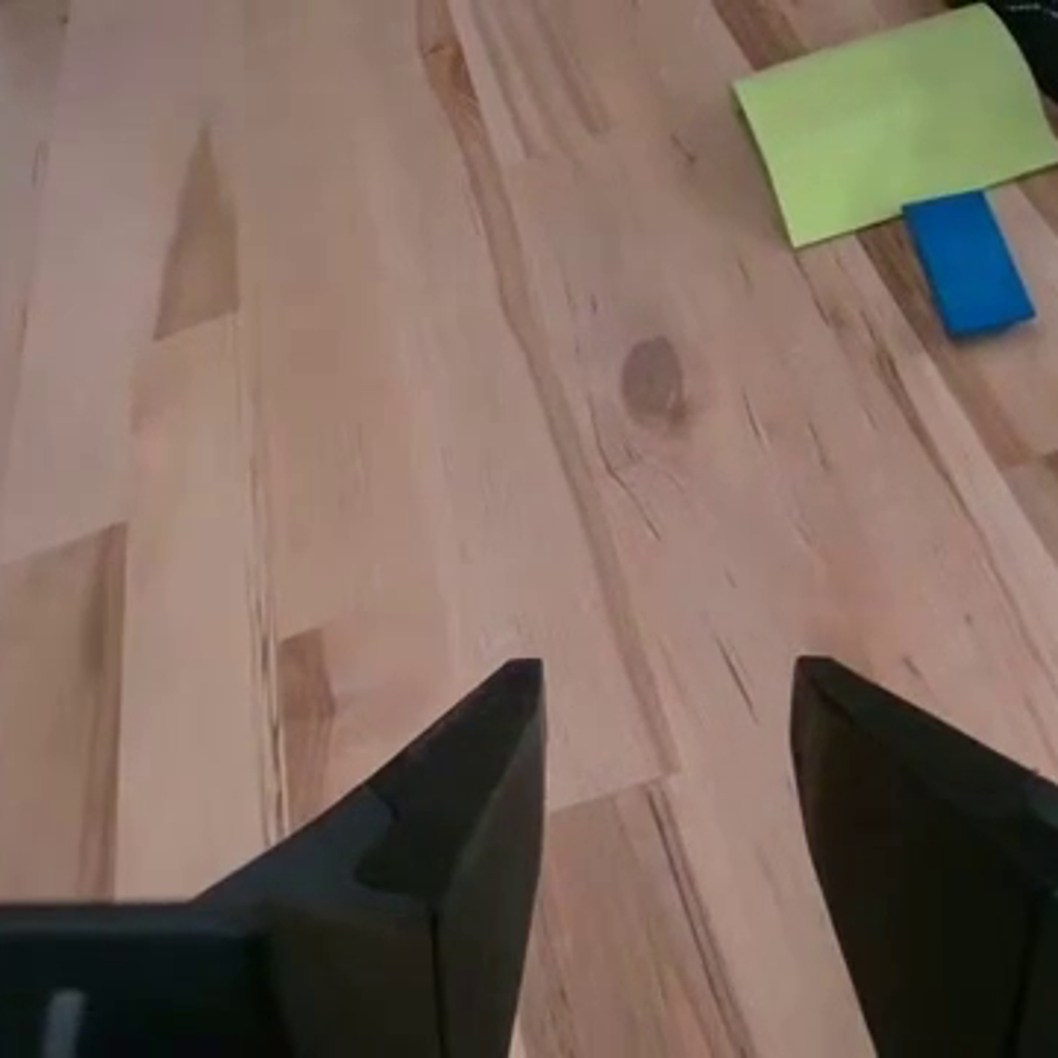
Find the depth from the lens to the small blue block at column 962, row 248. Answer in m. 0.239 m.
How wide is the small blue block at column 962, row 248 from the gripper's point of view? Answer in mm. 20 mm.
